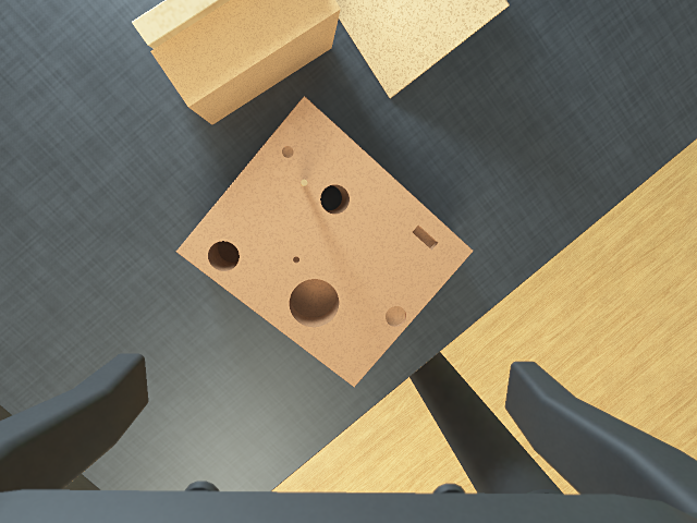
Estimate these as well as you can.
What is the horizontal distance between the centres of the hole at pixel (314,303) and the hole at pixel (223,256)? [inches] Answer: 3 in
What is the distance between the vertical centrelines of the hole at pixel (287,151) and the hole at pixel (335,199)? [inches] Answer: 2 in
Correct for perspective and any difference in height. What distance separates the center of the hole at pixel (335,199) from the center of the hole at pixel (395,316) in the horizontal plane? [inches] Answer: 5 in
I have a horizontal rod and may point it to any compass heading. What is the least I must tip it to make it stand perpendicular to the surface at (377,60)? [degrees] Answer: 47°
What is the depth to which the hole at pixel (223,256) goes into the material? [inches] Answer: 2 in
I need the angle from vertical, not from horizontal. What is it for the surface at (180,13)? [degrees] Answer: 78°
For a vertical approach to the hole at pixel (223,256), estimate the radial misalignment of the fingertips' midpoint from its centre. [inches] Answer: 3 in
